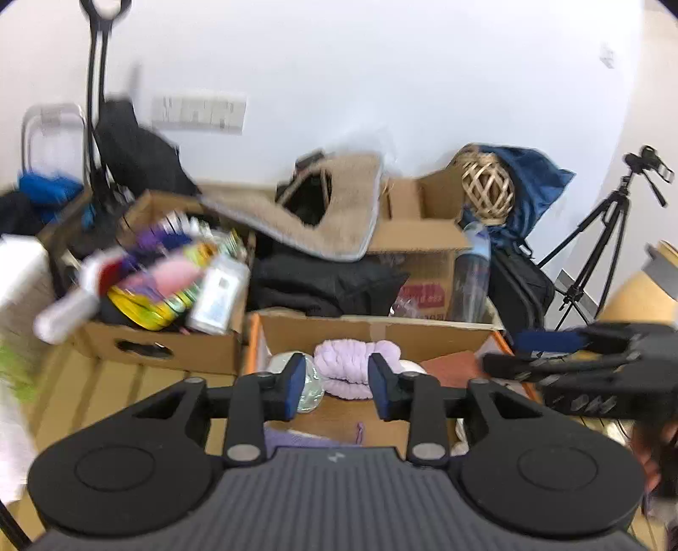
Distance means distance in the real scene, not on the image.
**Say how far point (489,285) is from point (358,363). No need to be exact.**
38 centimeters

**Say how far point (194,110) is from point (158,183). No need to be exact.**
27 centimeters

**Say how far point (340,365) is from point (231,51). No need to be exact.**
74 centimeters

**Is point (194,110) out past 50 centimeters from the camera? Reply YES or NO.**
YES

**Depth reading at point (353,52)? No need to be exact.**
63 centimeters

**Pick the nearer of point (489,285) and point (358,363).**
Point (358,363)

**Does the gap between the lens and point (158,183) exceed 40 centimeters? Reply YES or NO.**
YES

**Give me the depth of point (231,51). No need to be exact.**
58 centimeters

